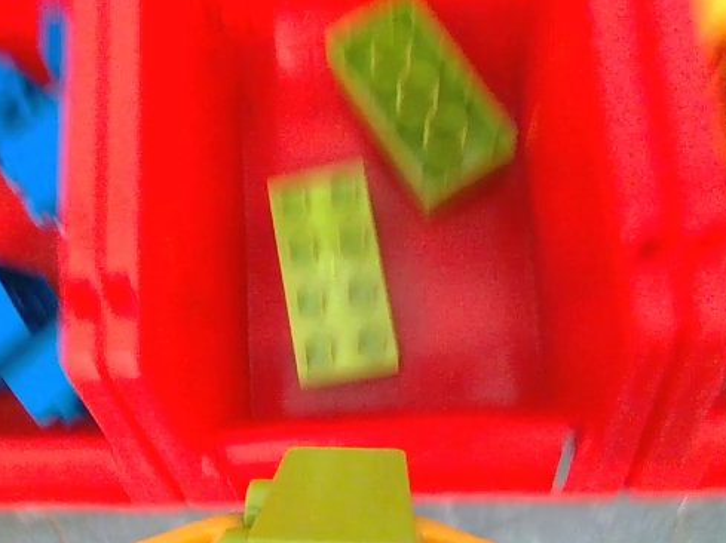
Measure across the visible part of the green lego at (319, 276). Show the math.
Real span ≈ 3.0 cm
Edges: (284, 282), (381, 266)
Span in pixels = √((381 - 284)² + (282 - 266)²) = 98 px
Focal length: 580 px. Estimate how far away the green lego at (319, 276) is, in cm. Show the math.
Distance from the camera = focal length · real span / span in pixels = 580 · 3.0 / 98 = 17.8 cm
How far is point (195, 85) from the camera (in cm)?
17.2
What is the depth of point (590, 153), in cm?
12.7
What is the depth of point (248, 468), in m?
0.15
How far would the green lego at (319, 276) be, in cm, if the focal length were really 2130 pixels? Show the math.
Distance from the camera = focal length · real span / span in pixels = 2130 · 3.0 / 98 = 65.2 cm
